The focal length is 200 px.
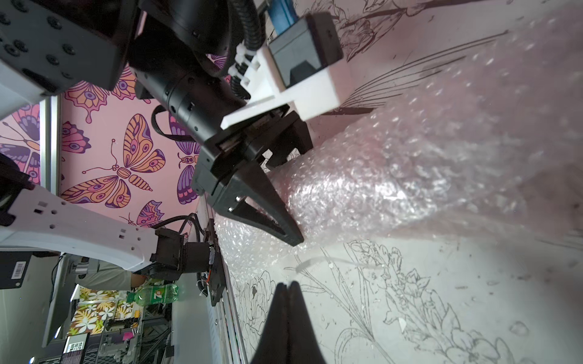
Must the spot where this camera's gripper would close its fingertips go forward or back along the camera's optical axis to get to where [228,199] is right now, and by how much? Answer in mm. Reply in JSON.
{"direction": "forward", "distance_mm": 63}

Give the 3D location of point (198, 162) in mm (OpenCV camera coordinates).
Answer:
(-67, -12, 154)

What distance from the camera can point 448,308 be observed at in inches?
4.65

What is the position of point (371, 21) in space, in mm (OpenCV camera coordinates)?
(83, -145, 202)

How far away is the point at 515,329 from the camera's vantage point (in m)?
0.097

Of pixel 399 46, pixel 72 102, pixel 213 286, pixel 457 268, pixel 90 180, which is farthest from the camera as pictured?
pixel 90 180

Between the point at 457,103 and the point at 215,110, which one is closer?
the point at 457,103

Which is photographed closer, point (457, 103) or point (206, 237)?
point (457, 103)

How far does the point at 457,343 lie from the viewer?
11.3 cm

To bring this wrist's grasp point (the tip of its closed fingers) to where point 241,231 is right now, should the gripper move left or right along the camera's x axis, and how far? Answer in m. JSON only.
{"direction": "left", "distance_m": 0.045}

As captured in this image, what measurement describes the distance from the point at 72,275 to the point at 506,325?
3.858ft

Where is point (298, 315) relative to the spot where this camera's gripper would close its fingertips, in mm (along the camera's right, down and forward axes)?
(4, -5, -22)

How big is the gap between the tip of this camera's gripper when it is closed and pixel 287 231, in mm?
63

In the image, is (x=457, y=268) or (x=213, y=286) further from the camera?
(x=213, y=286)

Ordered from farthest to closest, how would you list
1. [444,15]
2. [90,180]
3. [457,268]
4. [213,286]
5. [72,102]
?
[90,180], [72,102], [213,286], [444,15], [457,268]

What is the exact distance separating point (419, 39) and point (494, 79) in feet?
0.353

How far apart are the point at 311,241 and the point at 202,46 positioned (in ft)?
0.537

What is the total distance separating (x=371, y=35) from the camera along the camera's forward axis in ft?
0.652

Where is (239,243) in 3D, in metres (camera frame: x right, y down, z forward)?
(-0.048, 0.060, 0.204)

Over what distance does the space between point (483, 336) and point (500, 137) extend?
9.7cm

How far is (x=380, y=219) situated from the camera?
0.109 meters

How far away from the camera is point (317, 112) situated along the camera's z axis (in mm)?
120

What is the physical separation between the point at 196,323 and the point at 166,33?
0.599m

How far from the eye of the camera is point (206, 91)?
17.4 centimetres

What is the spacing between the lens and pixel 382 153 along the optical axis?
0.104 meters

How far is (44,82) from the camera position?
0.151 metres

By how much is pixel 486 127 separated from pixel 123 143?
747 mm
